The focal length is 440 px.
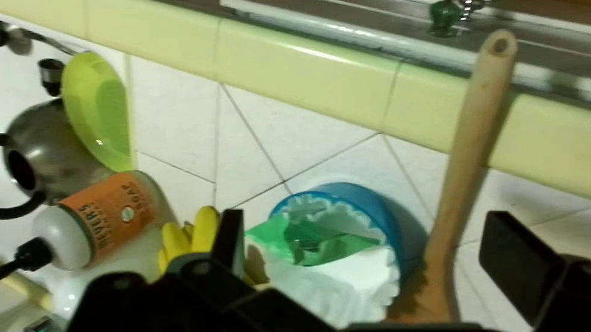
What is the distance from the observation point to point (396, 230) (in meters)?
0.343

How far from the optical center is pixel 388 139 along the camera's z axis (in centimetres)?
34.4

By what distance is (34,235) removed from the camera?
15.82 inches

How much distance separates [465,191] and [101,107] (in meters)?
0.539

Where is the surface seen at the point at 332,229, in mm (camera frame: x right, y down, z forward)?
(27, 46, 325)

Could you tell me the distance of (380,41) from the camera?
0.340 meters

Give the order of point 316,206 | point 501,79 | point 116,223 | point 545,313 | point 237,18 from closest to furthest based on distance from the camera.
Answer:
1. point 545,313
2. point 501,79
3. point 316,206
4. point 237,18
5. point 116,223

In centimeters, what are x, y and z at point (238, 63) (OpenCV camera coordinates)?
(-4.8, -8.7, 37.5)

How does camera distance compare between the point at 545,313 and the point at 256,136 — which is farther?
the point at 256,136

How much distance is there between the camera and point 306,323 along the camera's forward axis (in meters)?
0.087

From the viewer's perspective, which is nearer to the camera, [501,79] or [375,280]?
[501,79]

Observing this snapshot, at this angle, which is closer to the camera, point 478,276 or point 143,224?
point 478,276

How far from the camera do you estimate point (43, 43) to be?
719 millimetres

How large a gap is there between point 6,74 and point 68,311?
23.18 inches

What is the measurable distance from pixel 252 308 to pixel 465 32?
0.322 meters

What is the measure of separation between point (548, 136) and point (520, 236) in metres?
0.185

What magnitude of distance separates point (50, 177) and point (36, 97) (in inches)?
7.52

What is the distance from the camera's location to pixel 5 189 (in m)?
0.821

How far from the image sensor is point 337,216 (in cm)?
32.5

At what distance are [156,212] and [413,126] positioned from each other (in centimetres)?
30.0

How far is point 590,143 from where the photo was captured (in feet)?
0.932

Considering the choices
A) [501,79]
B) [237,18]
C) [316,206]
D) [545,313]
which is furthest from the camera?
[237,18]

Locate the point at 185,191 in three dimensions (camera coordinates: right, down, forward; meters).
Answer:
(-0.118, 0.027, 0.469)
